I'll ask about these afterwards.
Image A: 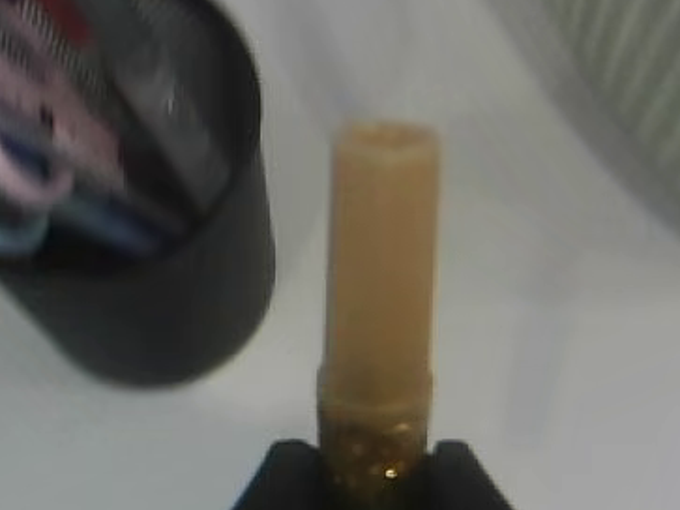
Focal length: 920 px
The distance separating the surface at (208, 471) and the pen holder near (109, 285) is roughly 9.5 cm.
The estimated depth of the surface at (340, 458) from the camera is 10.7 cm.
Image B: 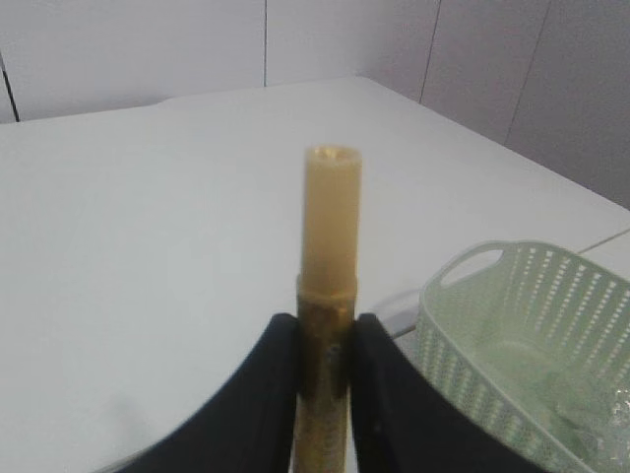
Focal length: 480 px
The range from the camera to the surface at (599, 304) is 36.5 cm.
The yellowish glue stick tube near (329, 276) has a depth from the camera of 10.6 cm.
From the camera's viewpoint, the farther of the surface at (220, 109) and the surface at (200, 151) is the surface at (220, 109).
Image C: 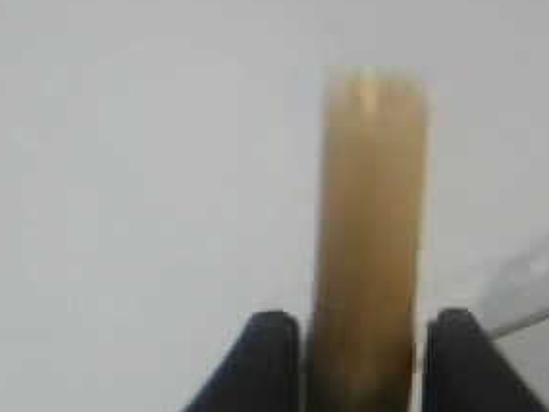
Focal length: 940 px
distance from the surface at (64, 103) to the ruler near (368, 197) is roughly 37.6 cm
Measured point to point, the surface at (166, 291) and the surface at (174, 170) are 7.4 cm apart.
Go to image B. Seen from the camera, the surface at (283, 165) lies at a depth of 64.7 cm.
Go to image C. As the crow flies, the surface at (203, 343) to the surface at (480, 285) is 11.6 cm.
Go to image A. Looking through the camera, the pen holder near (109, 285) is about 21.4 cm away.
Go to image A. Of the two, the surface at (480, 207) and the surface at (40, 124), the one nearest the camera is the surface at (40, 124).
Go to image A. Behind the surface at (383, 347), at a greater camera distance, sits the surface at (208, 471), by 18.3 cm.
